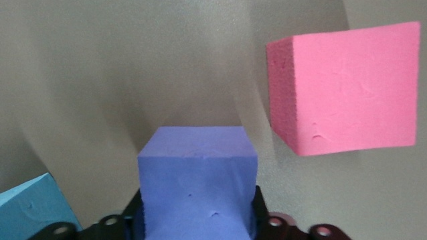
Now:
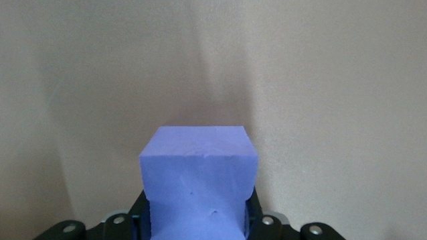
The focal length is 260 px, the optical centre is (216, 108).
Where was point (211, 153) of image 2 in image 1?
moved
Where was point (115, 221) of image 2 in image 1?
on the gripper
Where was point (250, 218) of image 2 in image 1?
on the gripper
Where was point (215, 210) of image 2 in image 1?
moved
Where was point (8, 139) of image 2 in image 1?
out of view
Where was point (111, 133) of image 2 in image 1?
out of view
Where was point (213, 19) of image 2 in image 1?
out of view
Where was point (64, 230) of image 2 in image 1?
on the gripper
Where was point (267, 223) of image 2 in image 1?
on the gripper
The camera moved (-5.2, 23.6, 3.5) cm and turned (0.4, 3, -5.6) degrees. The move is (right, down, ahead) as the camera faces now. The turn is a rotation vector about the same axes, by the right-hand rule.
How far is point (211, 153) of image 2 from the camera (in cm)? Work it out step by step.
Same point in image 1: it moved, so can't triangulate
Depth: about 12.8 cm
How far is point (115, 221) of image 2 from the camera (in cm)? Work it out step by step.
Same point in image 1: it moves with the camera, so can't triangulate
Depth: about 11.4 cm
